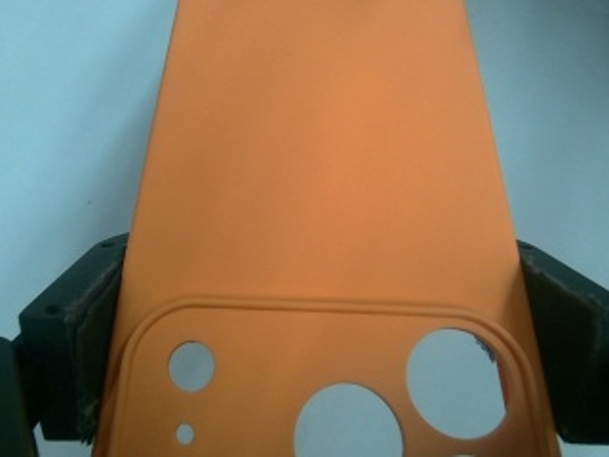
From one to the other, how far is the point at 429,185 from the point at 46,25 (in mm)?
218

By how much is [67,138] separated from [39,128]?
0.014 metres

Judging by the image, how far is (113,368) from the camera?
0.066 meters

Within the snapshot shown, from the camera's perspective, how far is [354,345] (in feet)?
0.229

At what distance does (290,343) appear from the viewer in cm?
6.8

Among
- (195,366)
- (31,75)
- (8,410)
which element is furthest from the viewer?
(31,75)

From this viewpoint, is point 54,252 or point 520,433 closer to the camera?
point 520,433

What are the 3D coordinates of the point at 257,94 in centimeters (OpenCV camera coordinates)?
(-1.0, -2.9, 8.8)

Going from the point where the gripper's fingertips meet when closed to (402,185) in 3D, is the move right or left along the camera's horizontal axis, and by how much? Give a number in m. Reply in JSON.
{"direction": "right", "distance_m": 0.019}

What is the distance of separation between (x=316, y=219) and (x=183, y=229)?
0.081ft

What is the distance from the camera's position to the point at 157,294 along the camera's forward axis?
0.070 m

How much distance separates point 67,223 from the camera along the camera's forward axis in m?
0.170

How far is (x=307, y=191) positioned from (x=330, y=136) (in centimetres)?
1.4

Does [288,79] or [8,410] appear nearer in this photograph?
[8,410]

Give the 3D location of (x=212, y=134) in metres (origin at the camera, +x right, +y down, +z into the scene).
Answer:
(-0.019, -0.019, 0.084)

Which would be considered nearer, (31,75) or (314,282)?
(314,282)

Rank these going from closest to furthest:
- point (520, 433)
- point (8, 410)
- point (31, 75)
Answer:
point (8, 410)
point (520, 433)
point (31, 75)

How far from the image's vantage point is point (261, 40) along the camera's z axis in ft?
0.309

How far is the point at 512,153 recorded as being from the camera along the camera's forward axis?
219mm

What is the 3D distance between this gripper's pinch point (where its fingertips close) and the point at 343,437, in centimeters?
8.8

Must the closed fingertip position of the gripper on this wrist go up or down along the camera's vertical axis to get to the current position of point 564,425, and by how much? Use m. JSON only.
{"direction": "down", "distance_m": 0.023}

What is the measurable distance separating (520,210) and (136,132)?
0.619 feet

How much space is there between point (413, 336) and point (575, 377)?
0.076ft

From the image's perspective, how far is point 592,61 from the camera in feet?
0.819

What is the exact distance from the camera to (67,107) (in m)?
0.188

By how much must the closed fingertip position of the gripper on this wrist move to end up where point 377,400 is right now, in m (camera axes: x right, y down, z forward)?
(0.029, 0.062, 0.054)

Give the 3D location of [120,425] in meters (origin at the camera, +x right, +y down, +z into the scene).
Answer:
(-0.028, 0.030, 0.060)
